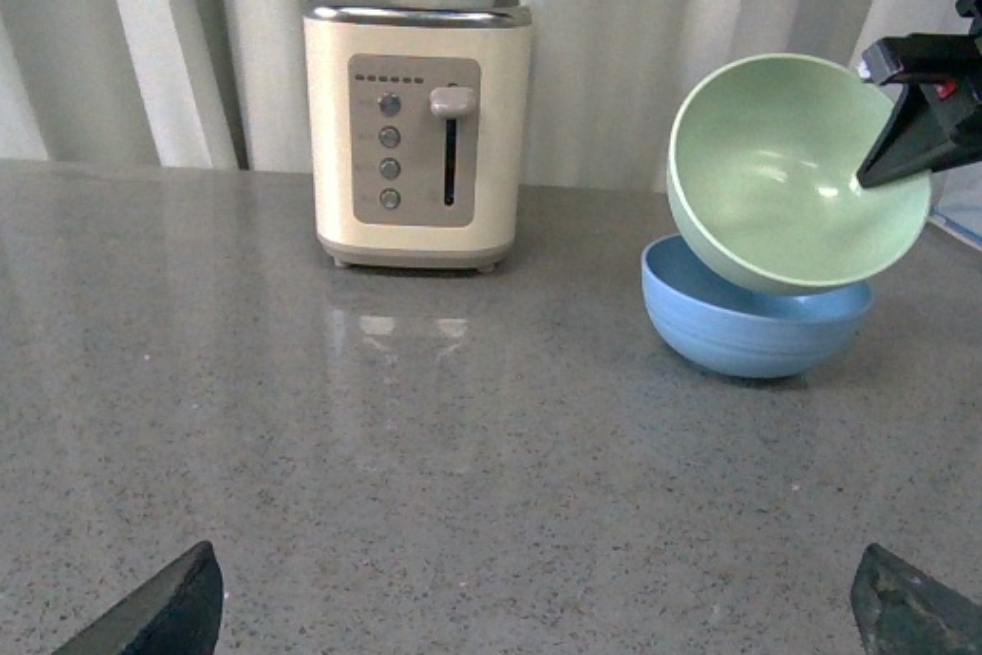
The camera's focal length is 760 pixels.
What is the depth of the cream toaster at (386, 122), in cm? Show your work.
True span ≈ 14.4 cm
Edge pixels: (309, 121), (524, 126)
Span in pixels = √((524 − 309)² + (126 − 121)²) = 215 px
Distance = focal length × true span / span in pixels = 760 × 14.4 / 215 = 50.9 cm
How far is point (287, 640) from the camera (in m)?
0.28
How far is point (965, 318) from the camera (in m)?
0.55
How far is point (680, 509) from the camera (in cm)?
35.4
